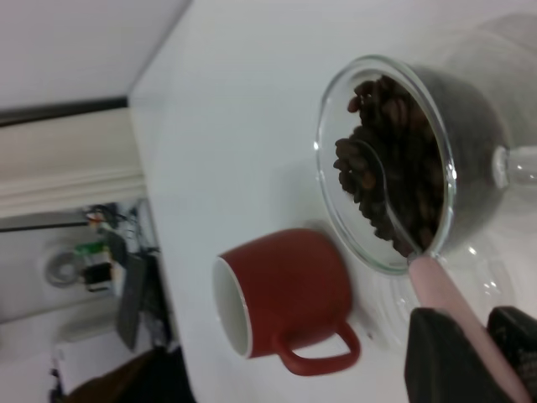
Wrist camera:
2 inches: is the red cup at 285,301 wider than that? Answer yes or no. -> Yes
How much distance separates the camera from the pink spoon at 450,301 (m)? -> 0.128
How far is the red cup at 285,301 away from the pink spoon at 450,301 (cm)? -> 23.5
